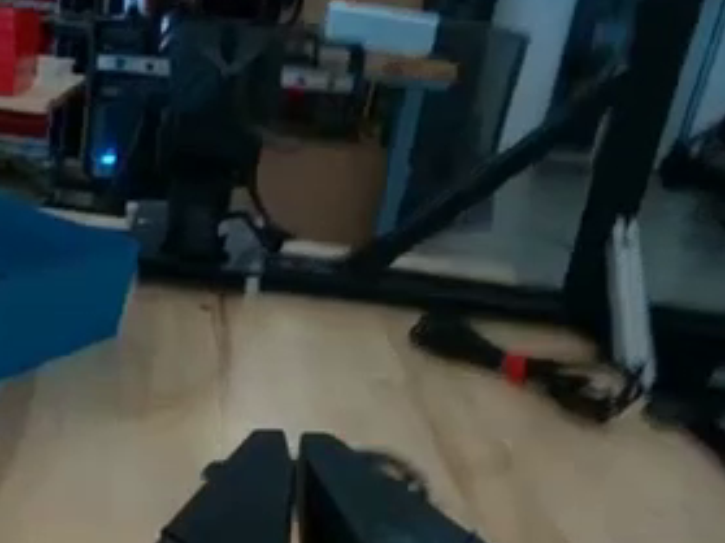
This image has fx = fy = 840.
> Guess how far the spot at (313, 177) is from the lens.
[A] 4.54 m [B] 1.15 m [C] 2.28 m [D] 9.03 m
C
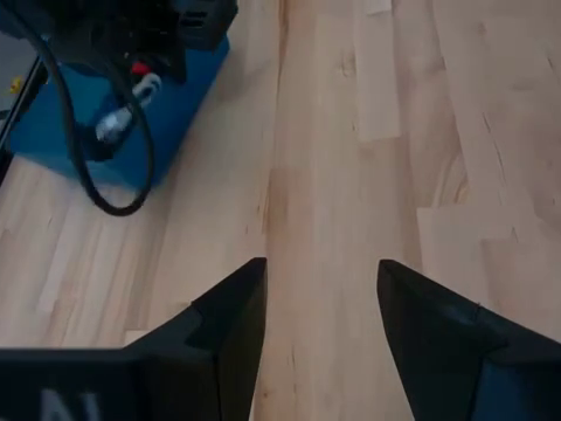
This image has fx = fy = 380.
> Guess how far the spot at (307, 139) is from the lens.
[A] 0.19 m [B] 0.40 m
B
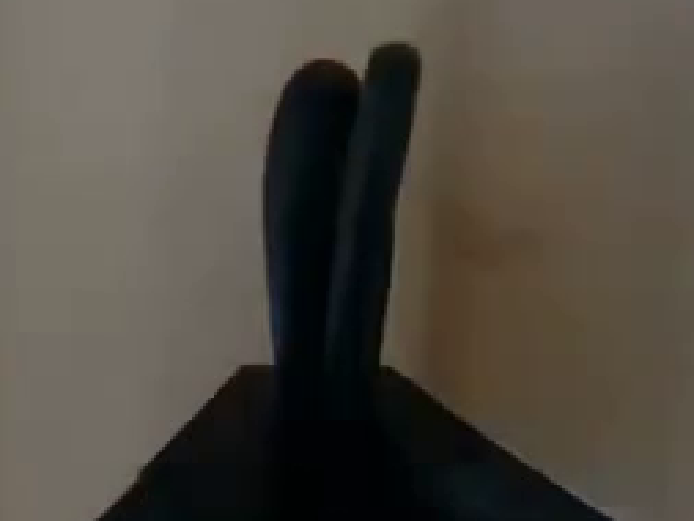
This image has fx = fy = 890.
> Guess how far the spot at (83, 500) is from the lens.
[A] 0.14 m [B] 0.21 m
A
